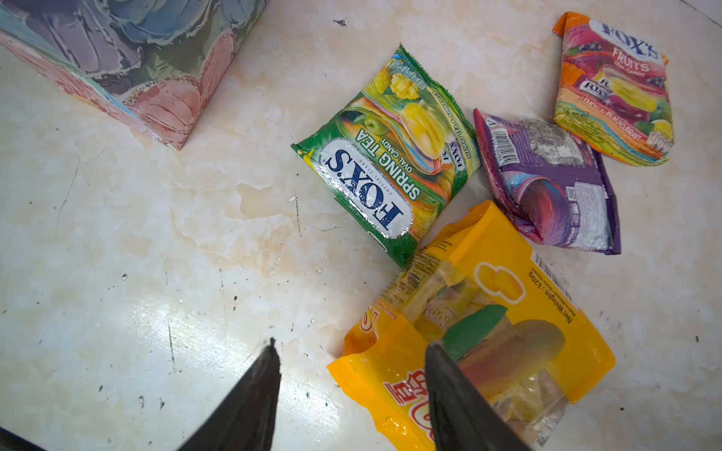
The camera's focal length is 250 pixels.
**Question:** Say how far the tool tip is from the green packet at (x=390, y=156). Measure in millimetres. Digits only.
**Answer:** 158

**Question:** Say how far the tool tip is from the yellow packet at (x=508, y=312). Measure in millimetres. Digits only.
**Answer:** 133

